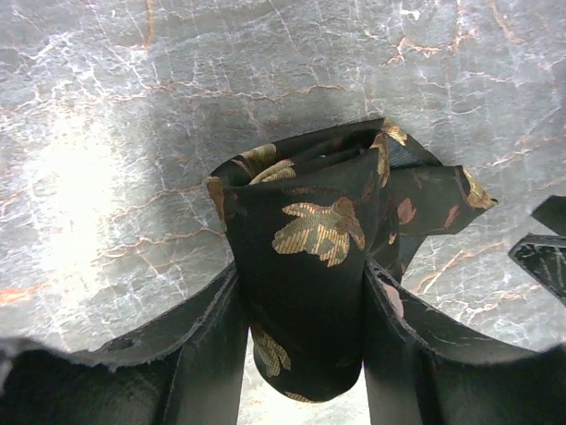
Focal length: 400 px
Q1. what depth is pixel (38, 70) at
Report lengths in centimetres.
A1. Roughly 14.7 centimetres.

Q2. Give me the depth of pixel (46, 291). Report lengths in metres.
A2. Roughly 0.165 metres.

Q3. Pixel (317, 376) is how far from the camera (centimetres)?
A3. Roughly 12.0 centimetres.

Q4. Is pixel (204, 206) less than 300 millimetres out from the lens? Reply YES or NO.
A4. YES.

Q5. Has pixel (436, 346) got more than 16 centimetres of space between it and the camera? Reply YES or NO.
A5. NO.

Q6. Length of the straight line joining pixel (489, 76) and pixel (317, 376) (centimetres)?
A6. Roughly 17.0 centimetres.

